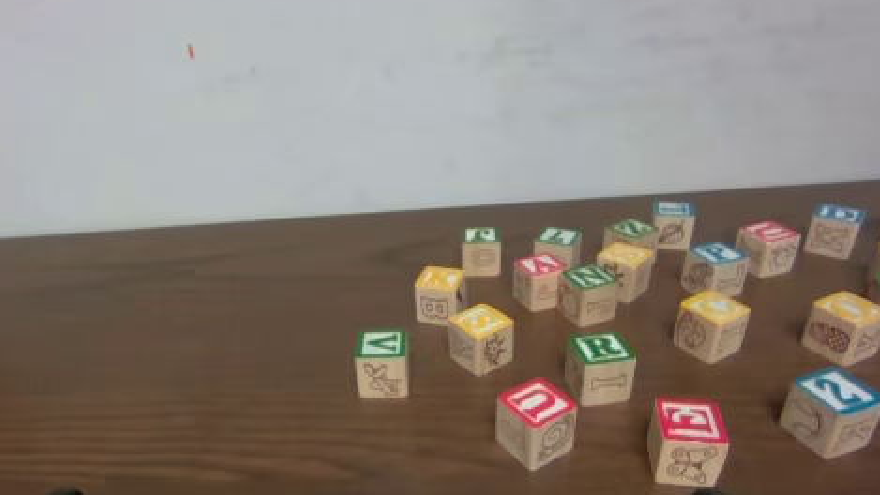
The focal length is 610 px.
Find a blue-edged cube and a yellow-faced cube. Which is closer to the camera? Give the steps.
Blue-edged cube: at (832, 405), depth ≈ 29.2 cm
Yellow-faced cube: at (849, 319), depth ≈ 35.0 cm
Comparison: 29.2 < 35.0
Closer to the camera: blue-edged cube
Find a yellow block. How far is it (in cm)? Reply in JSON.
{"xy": [710, 306], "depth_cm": 37.2}
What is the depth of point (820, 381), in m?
0.307
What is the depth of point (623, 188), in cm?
60.4
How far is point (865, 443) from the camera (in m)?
0.307
